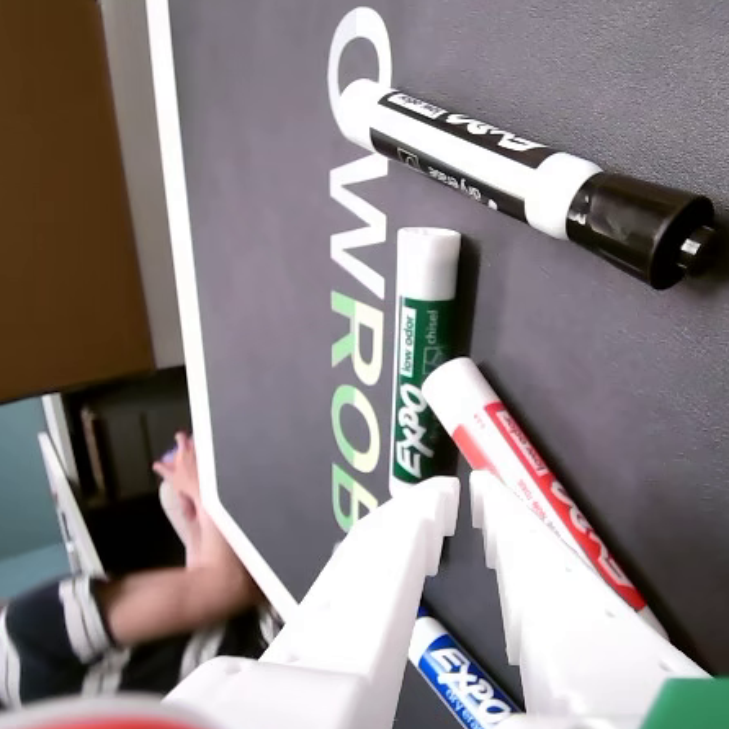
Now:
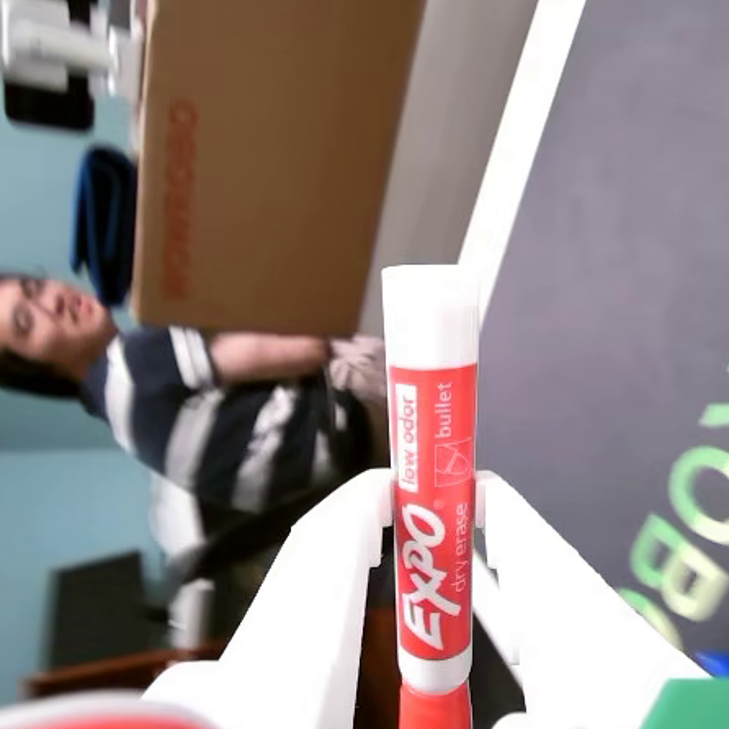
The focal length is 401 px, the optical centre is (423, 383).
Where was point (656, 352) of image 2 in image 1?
[302, 305]
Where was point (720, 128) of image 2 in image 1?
[278, 73]
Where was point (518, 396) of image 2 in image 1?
[252, 382]
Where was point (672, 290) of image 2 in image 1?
[295, 241]
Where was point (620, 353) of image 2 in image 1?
[287, 315]
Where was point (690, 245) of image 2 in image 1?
[292, 194]
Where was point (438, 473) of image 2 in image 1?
moved
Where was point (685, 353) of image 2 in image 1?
[314, 300]
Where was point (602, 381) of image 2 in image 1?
[287, 347]
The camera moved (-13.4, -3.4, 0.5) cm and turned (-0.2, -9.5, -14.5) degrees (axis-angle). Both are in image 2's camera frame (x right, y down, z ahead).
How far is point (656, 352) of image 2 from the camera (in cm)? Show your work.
Match in image 1: (302, 305)
Lens distortion: small
With the camera's turn undone = (302, 305) rotated by (0.2, 9.5, 14.5) degrees = (393, 287)
Disparity in x = 393 - 656 = -263 px
Pixels from centre = 393 - 423 = -30 px
Depth = (focal length · move right - pixels from centre · move ahead) / disparity = (401 · (-13.4) - (-30) · 0.5) / (-263) = (-5373.4 - (-15)) / (-263) = -5358.4 / (-263) = 20.4 cm
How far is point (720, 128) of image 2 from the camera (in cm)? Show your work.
Match in image 1: (278, 73)
Lens distortion: small
With the camera's turn undone = (278, 73) rotated by (0.2, 9.5, 14.5) degrees = (427, 62)
Disparity in x = 427 - 720 = -293 px
Pixels from centre = 427 - 423 = 4 px
Depth = (focal length · move right - pixels from centre · move ahead) / disparity = (401 · (-13.4) - 4 · 0.5) / (-293) = (-5373.4 - 2) / (-293) = -5375.4 / (-293) = 18.3 cm
